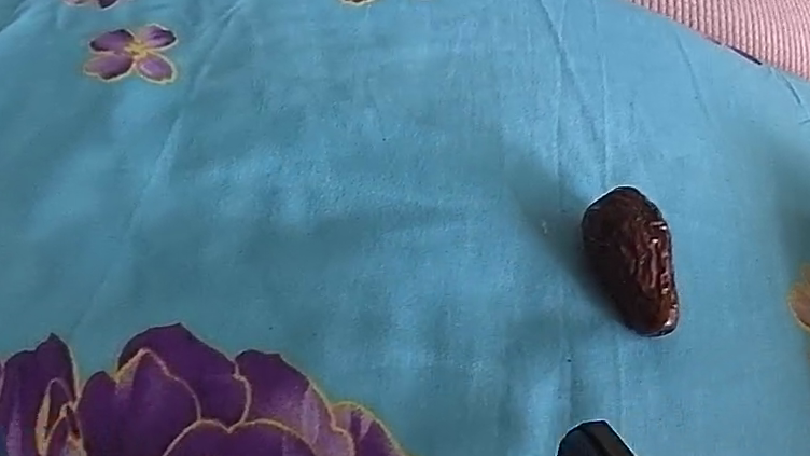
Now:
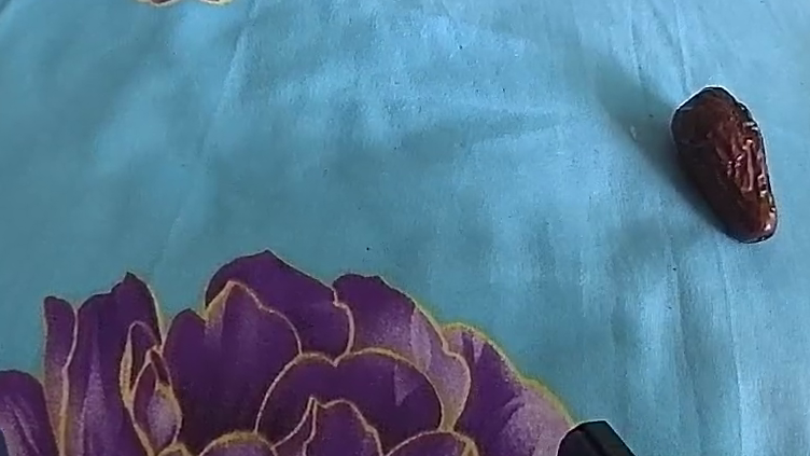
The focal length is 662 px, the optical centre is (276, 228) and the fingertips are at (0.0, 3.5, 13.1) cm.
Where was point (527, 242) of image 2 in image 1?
[423, 329]
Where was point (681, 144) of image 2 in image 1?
[588, 241]
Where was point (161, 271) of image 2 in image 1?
[80, 333]
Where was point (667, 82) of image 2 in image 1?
[585, 178]
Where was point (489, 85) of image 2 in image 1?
[405, 178]
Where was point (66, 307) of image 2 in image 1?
out of view
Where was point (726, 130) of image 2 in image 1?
[631, 230]
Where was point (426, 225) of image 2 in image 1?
[327, 308]
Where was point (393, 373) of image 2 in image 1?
[282, 443]
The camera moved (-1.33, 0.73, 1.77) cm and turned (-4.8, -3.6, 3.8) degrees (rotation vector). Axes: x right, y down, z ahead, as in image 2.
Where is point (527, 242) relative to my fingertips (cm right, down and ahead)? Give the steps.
In image 1: (423, 329)
Lens distortion: too large to triangulate
Depth ≈ 18.7 cm
Right of the camera ≈ 7.5 cm
Down from the camera ≈ 0.4 cm
Offset = (right, down, depth) - fingertips = (7.5, 0.4, 18.7) - (0.0, 3.5, 13.1) = (7.5, -3.1, 5.6) cm
If I closed now, would that point be between the fingertips? no
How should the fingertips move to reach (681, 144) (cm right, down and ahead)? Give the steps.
In image 1: (588, 241)
Lens distortion: too large to triangulate
Depth ≈ 19.7 cm
Right of the camera ≈ 14.0 cm
Down from the camera ≈ -2.9 cm
Offset = (right, down, depth) - fingertips = (14.0, -2.9, 19.7) - (0.0, 3.5, 13.1) = (14.0, -6.4, 6.6) cm
If I closed now, would that point be between the fingertips? no
